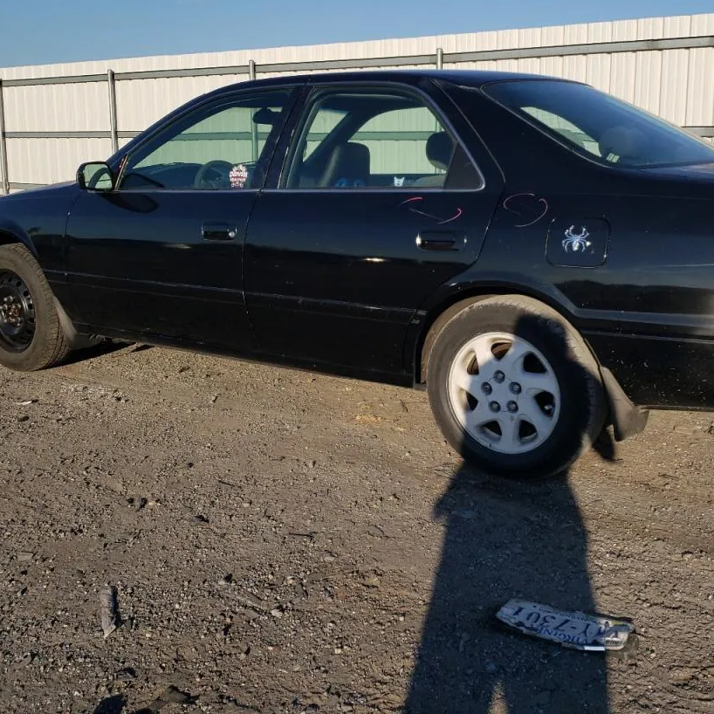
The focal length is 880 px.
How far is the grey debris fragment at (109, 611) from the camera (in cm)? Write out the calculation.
Opposite edges: (107, 584), (110, 634)
Physical span ≈ 14.7 cm
Span in the image = √((110 - 107)² + (634 - 584)²) = 50 px
Distance = focal length × physical span / span in the image = 880 × 14.7 / 50 = 258.7 cm
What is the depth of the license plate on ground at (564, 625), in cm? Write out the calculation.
Opposite edges: (495, 614), (628, 641)
Physical span ≈ 38.0 cm
Span in the image = √((628 - 495)² + (641 - 614)²) = 136 px
Distance = focal length × physical span / span in the image = 880 × 38.0 / 136 = 245.9 cm
